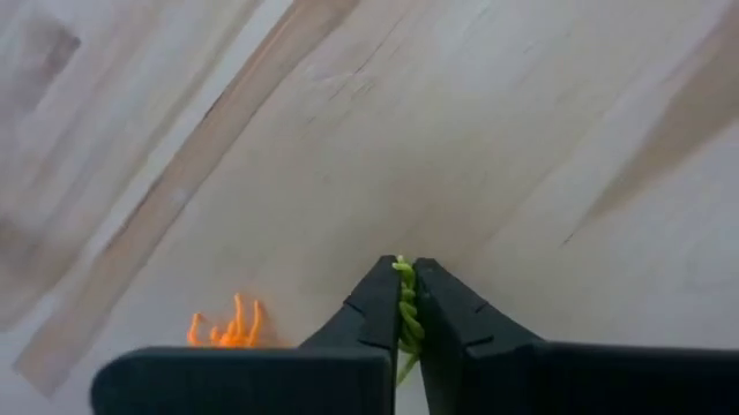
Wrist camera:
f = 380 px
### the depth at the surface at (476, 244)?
Approximately 10.1 cm.

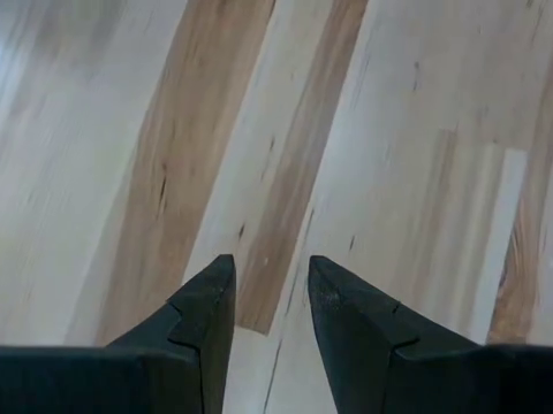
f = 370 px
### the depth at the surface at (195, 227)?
Approximately 17.1 cm.

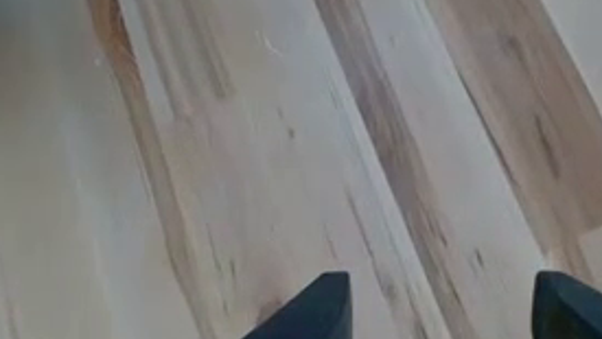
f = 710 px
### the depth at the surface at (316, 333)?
Approximately 8.2 cm.

